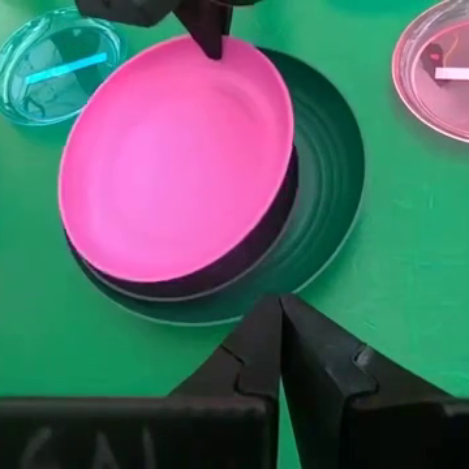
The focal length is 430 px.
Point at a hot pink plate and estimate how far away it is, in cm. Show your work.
Location: (176, 155)
Edge pixels: (86, 259), (265, 58)
Span in the image = √((265 − 86)² + (259 − 58)²) = 269 px
Actual span ≈ 19.0 cm
Depth = focal length × actual span / span in the image = 430 × 19.0 / 269 = 30.4 cm
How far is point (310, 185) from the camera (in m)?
0.33
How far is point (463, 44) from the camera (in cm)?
35.9
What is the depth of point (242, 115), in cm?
31.9
